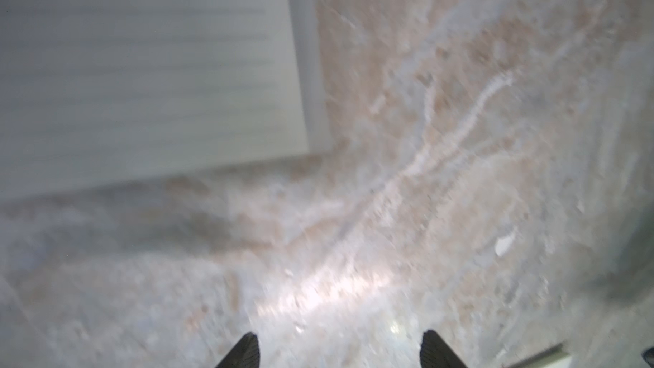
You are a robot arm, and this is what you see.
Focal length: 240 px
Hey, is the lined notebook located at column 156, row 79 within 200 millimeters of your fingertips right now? yes
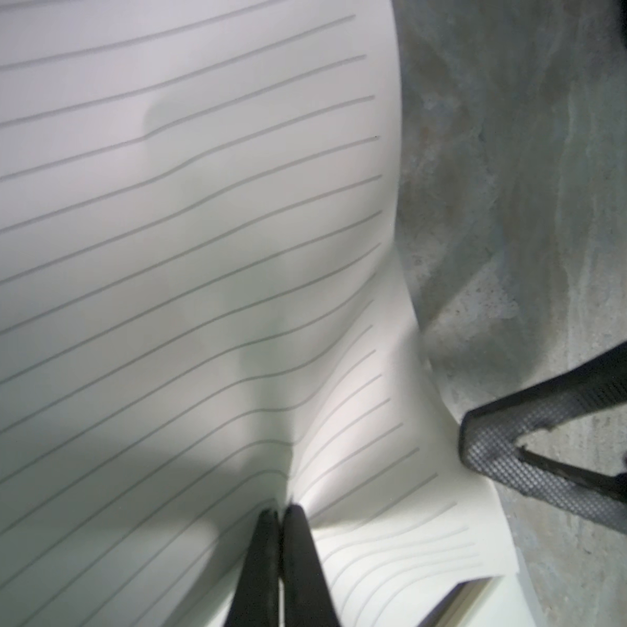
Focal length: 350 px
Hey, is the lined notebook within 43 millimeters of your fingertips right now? no
